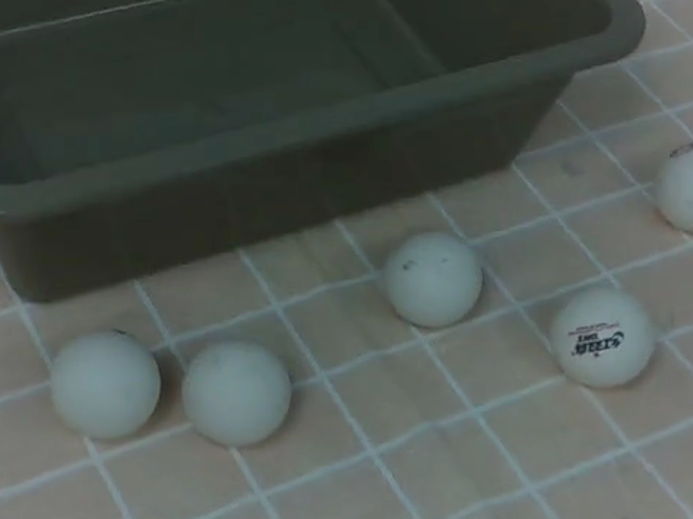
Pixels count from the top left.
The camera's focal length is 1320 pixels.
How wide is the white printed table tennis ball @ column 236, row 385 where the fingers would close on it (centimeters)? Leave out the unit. 3.9
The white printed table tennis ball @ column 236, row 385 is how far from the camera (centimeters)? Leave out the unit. 47.0
